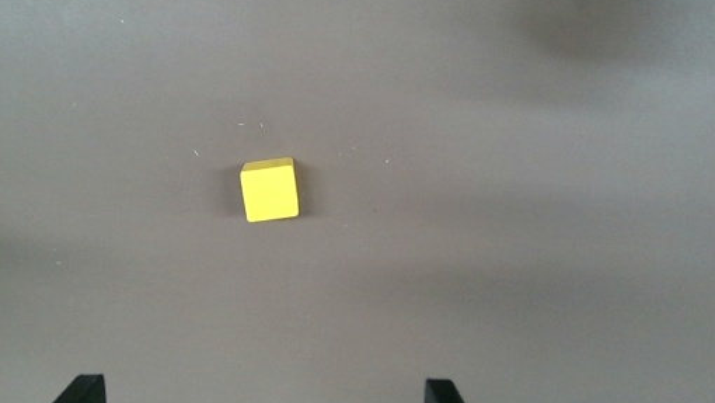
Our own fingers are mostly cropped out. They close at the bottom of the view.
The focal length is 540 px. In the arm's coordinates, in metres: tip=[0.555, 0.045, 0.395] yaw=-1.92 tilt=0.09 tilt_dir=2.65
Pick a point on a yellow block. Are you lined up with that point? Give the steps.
Yellow block: at (267, 179)
Where the gripper would land: (295, 182)
Error right in the image ≈ -0.026 m
Error up in the image ≈ 0.003 m
Image right, in the arm's axes = (cos(yaw), sin(yaw)) = (cos(-1.92), sin(-1.92)) = (-0.342, -0.940)
Image up, in the arm's axes = (-sin(yaw), cos(yaw)) = (0.940, -0.342)
Move = error right × image right + error up × image up = -0.026 × (-0.342, -0.940) + 0.003 × (0.940, -0.342) = (0.012, 0.023) m
Target = tip + move = (0.555, 0.045) + (0.012, 0.023) = (0.567, 0.068) m
Length of the move = √(0.012² + 0.023²) = 0.026 m
Lined up (within 0.02 m)? 0.026 ≥ 0.02, so no
